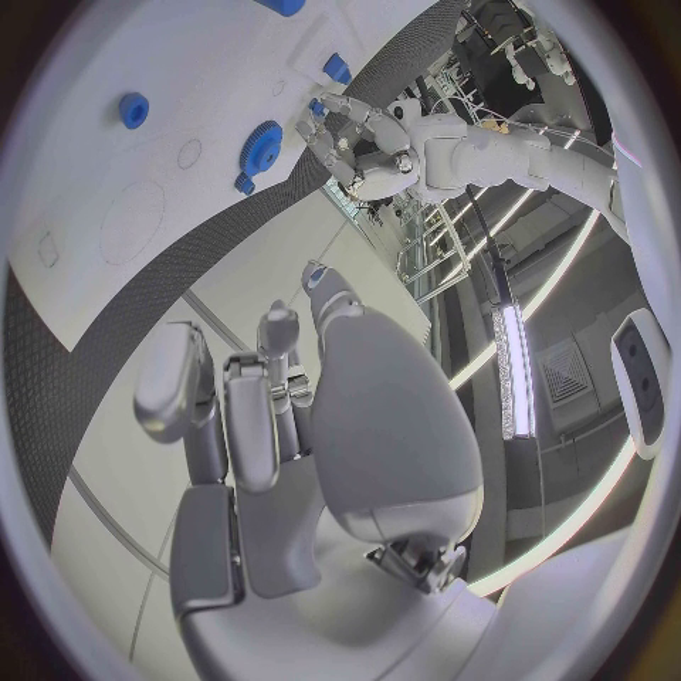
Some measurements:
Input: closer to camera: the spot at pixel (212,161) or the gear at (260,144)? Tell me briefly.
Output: Looks like the spot at pixel (212,161).
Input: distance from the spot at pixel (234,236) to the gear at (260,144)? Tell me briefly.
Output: Around 20.1 cm, point to point.
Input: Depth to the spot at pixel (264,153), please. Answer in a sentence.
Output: It's roughly 16.4 cm from the lens.
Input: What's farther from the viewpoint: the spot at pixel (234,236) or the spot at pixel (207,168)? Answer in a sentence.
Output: It's the spot at pixel (234,236).
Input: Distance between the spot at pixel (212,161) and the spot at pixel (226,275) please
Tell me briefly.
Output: Around 66.8 cm, point to point.
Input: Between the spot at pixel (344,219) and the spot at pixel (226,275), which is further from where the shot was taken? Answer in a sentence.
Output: The spot at pixel (344,219) is the farther one.
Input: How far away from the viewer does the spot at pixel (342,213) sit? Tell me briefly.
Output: Roughly 94.5 cm from the viewpoint.
